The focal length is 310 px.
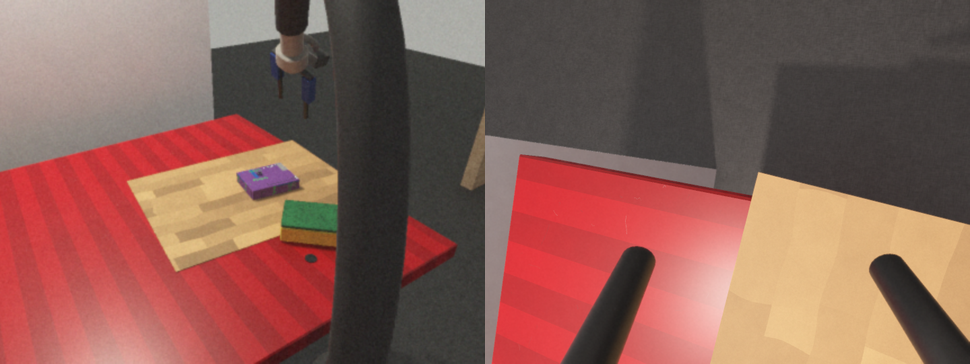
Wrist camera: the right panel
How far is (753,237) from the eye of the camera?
20.1 cm

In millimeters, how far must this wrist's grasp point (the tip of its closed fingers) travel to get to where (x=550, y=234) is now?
231

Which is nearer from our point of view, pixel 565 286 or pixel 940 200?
pixel 565 286

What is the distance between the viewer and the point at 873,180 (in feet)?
3.23

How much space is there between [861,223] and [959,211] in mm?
949

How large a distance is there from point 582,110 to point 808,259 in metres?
1.43

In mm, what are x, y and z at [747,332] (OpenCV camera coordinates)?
(13, 99, 202)

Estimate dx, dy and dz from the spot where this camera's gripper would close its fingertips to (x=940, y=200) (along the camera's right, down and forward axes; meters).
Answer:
(0.630, 0.032, 0.825)

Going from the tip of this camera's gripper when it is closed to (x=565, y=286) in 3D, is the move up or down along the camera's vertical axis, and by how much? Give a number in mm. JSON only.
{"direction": "down", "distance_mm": 61}

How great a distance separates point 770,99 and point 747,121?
0.365 ft

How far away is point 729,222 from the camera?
0.685ft

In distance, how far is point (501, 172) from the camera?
41.6 centimetres

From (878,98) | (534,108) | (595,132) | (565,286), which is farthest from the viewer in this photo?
(534,108)

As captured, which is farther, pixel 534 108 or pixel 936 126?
pixel 534 108

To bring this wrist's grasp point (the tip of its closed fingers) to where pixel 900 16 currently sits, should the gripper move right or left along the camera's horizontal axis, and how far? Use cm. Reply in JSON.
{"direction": "right", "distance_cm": 53.4}

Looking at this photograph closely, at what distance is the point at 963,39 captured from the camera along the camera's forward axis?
90.9 cm

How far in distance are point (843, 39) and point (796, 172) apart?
1.524 feet

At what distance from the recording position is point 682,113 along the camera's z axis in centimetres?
121.2

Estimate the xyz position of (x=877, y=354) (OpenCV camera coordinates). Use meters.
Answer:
(0.087, 0.100, 0.176)

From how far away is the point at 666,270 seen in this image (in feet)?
0.74

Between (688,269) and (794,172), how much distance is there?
2.925 ft

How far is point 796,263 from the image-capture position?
0.19m

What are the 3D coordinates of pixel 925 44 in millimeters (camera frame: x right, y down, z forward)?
(609, -422, 941)

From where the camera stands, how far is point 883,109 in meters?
0.98

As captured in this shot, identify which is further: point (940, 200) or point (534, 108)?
point (534, 108)

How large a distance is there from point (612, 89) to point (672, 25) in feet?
1.23

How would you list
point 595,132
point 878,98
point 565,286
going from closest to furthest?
point 565,286 → point 878,98 → point 595,132
